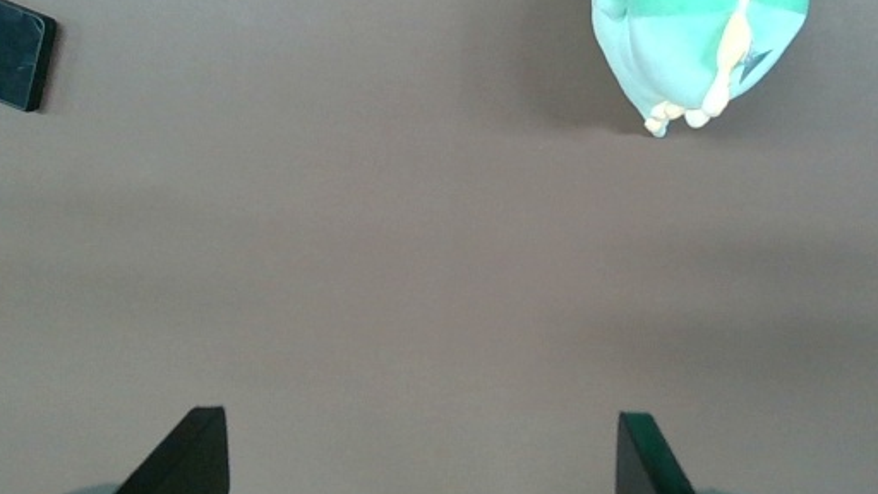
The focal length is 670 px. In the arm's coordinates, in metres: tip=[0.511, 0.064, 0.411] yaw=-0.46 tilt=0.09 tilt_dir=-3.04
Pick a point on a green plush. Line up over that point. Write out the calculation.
Green plush: pixel (705, 7)
Going straight down, the gripper lands at: (490, 177)
Error right in the picture ≈ 0.128 m
Error up in the picture ≈ 0.123 m
Picture right, in the arm's axes = (cos(yaw), sin(yaw)) = (cos(-0.46), sin(-0.46)) = (0.896, -0.444)
Picture up, in the arm's axes = (-sin(yaw), cos(yaw)) = (0.444, 0.896)
Move = error right × picture right + error up × picture up = 0.128 × (0.896, -0.444) + 0.123 × (0.444, 0.896) = (0.169, 0.053) m
New position = tip + move = (0.511, 0.064) + (0.169, 0.053) = (0.680, 0.117) m
Distance to move = √(0.169² + 0.053²) = 0.177 m
Lined up already (within 0.02 m)? 0.177 ≥ 0.02, so no
